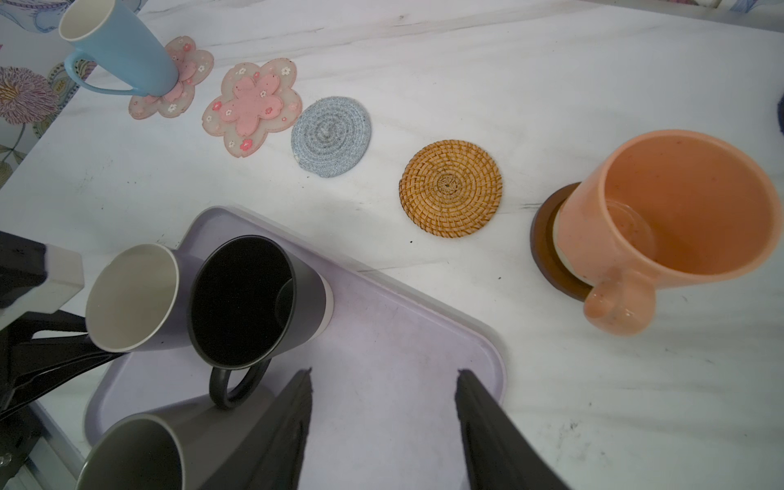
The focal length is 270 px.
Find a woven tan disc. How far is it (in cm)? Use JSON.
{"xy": [450, 182], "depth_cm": 29.9}
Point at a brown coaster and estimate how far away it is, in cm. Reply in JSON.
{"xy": [551, 266], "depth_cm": 25.2}
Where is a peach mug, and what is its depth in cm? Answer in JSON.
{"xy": [671, 218], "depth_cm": 21.5}
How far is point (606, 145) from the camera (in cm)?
28.2
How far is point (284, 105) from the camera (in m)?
0.38
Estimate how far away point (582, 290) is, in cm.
24.2
